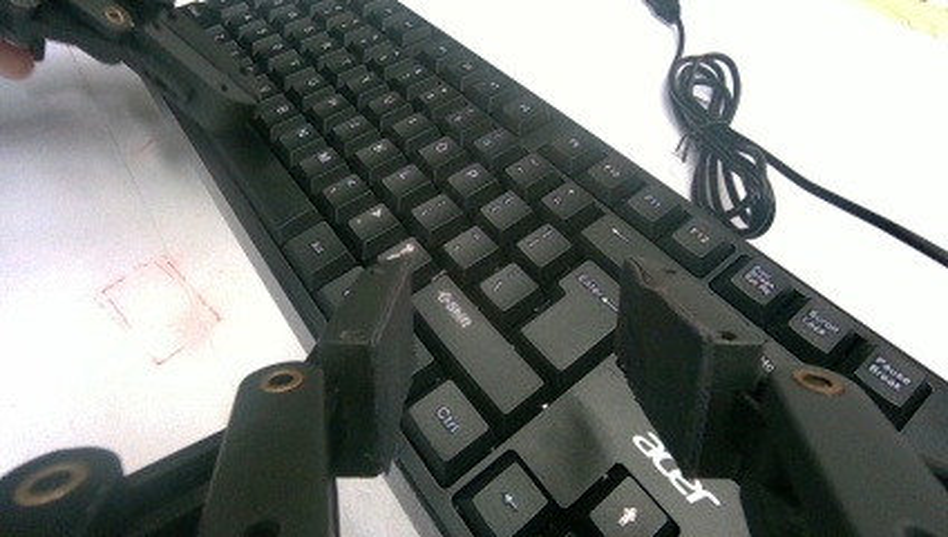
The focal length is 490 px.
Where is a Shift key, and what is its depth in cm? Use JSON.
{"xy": [493, 374], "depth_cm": 13.1}
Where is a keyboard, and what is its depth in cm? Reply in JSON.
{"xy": [399, 155], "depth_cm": 18.2}
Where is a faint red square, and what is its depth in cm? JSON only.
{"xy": [153, 303], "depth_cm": 16.9}
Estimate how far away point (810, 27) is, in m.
0.282
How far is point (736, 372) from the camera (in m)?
0.069
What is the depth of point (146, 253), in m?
0.182
